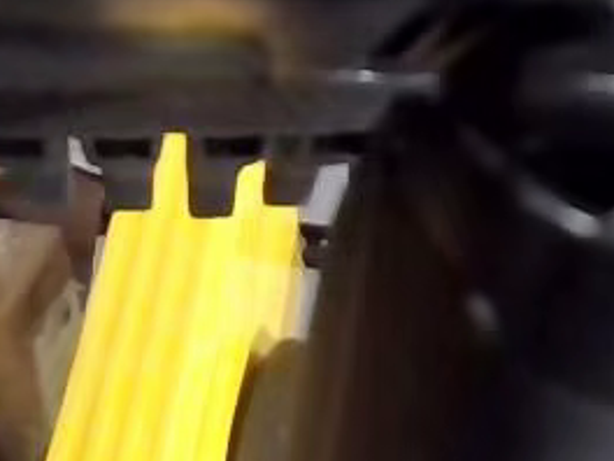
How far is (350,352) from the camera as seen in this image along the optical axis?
0.070 meters

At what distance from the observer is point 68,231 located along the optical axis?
17.41 inches

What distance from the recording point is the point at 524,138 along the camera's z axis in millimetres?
55

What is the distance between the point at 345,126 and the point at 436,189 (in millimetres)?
14

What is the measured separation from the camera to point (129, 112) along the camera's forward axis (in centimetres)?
6.1

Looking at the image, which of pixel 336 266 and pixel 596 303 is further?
pixel 336 266

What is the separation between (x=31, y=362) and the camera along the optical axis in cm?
41.6

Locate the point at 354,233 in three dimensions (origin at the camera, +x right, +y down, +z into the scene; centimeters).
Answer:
(0.4, 0.1, 7.0)

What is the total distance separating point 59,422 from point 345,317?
19.0 cm

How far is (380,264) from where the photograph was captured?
65mm

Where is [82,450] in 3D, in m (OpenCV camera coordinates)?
(-0.075, 0.076, 0.224)

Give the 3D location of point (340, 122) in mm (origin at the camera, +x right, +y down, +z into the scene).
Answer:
(3, -10, 67)

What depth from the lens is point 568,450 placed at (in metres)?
0.055

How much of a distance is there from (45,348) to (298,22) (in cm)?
42.8

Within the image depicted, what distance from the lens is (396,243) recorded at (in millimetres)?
63

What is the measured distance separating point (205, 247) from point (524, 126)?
20.1 centimetres

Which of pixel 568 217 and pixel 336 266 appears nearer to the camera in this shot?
pixel 568 217

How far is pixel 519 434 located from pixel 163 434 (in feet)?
0.621

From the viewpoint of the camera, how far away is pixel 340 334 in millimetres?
72
